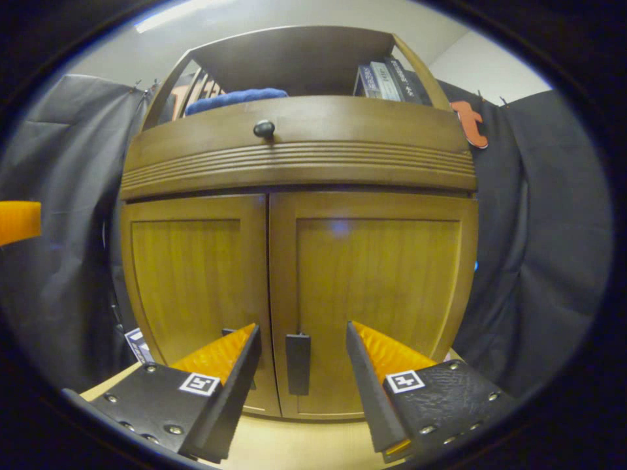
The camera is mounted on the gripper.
Input: How far into the scene is the point at (166, 150), counting from the camera (cm)?
Output: 21.8 centimeters.
Input: the camera and the dark upright handle at (298, 362) less than 10 centimeters apart? Reply YES or NO.
Output: NO.
Input: Find the distance between the point at (466, 237) and the camera. Answer in cm.
Output: 21.4 centimeters.
Input: Determine whether the point at (343, 325) is located at a distance greater than 31 centimeters from the camera. Reply YES or NO.
Output: NO.
Input: What depth would a depth sensor at the camera report for the wooden shoe cabinet at (301, 163) (cm)?
Output: 21.1 centimeters.
Input: Find the distance between the dark upright handle at (298, 362) and the wooden shoe cabinet at (301, 163). Answer in cm.
Output: 27.1 centimeters.
Input: What's the z-distance of the point at (404, 195) from the camera (cm)?
Output: 21.1 centimeters.
